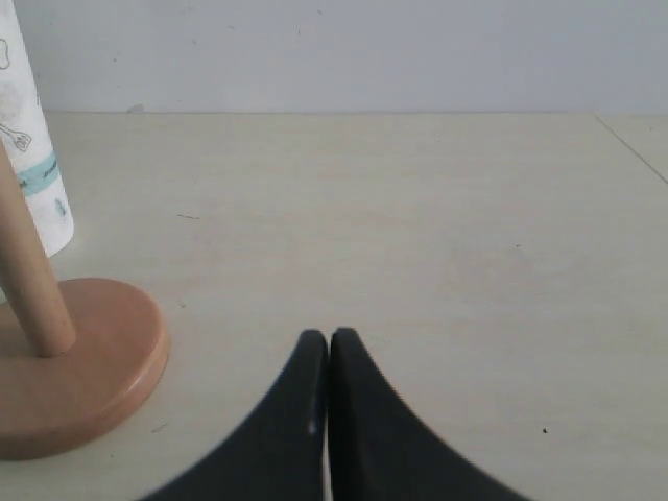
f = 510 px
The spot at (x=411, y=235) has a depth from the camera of 44.3 centimeters.
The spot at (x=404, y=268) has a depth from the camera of 40.5 centimeters.
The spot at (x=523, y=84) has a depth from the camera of 65.2 centimeters.
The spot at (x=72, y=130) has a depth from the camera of 61.5 centimeters.
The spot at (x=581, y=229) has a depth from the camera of 45.4 centimeters.
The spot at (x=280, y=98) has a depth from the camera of 65.3 centimeters.
